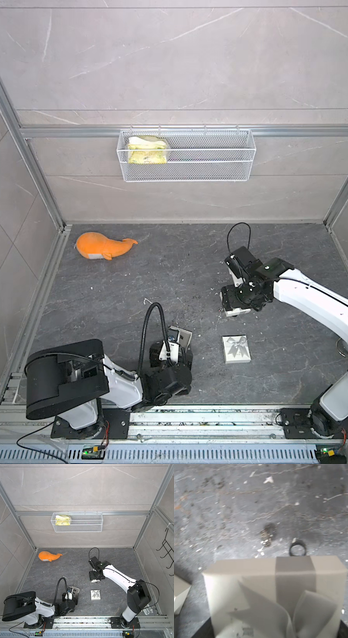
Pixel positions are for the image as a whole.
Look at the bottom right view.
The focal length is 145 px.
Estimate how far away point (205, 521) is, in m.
0.20
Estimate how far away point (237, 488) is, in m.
0.19
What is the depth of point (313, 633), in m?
0.08
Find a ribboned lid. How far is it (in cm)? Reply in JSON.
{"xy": [248, 571], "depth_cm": 7.3}
